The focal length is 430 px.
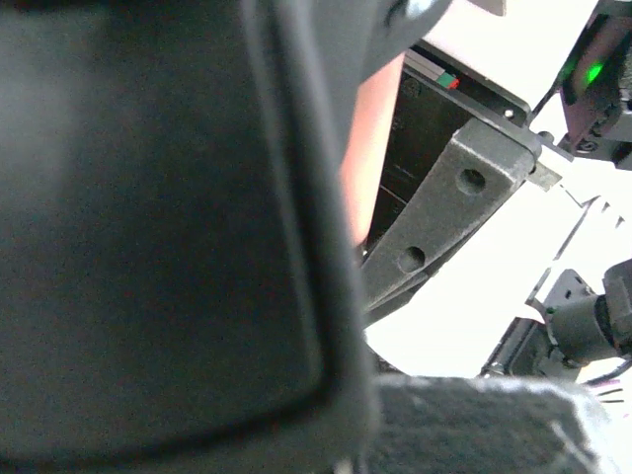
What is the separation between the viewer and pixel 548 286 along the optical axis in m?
0.520

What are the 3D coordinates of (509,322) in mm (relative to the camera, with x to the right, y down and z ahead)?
(209, 93, 470)

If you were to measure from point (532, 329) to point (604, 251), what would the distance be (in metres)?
0.230

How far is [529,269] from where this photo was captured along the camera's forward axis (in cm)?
52.3

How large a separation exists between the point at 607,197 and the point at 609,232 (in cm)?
6.4

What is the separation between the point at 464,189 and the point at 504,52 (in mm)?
39

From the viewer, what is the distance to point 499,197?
12.1cm

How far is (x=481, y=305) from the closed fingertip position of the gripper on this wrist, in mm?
371

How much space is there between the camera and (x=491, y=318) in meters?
0.460

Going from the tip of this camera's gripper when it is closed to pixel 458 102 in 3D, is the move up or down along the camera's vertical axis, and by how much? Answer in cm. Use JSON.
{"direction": "up", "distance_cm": 5.7}

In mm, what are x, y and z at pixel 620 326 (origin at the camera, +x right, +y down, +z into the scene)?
(275, 81, 393)

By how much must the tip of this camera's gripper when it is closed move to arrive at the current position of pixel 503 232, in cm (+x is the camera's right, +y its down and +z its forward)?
(24.1, -2.4, 38.2)

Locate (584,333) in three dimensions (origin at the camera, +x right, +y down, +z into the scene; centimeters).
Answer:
(27.2, 9.8, 44.1)

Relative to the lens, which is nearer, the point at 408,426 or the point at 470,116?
the point at 408,426

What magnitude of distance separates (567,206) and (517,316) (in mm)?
232

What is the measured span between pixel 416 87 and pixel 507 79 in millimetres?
25

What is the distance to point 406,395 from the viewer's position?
0.033 metres

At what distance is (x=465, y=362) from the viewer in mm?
421

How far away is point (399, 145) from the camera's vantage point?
0.484 feet

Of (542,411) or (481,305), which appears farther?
(481,305)

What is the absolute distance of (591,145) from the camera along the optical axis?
0.650 feet

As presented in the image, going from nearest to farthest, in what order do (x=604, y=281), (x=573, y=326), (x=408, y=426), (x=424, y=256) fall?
(x=408, y=426) → (x=424, y=256) → (x=604, y=281) → (x=573, y=326)

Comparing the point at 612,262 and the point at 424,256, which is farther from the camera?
the point at 612,262

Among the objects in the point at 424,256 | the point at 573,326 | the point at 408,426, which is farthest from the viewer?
the point at 573,326

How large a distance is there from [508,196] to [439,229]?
0.073 ft

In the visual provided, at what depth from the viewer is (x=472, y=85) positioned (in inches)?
5.05

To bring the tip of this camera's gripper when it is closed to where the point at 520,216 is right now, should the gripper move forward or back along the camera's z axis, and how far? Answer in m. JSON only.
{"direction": "forward", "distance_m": 0.412}
